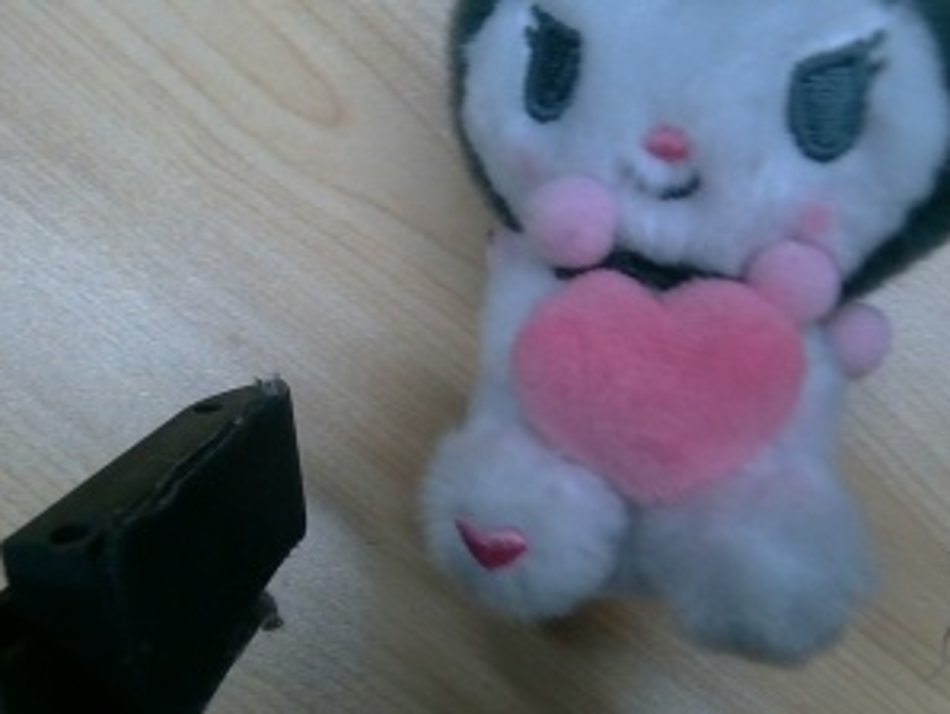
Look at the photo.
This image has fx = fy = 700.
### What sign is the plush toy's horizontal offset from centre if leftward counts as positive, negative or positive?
negative

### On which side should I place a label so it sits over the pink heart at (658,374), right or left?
right

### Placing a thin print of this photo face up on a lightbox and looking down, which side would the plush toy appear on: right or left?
right

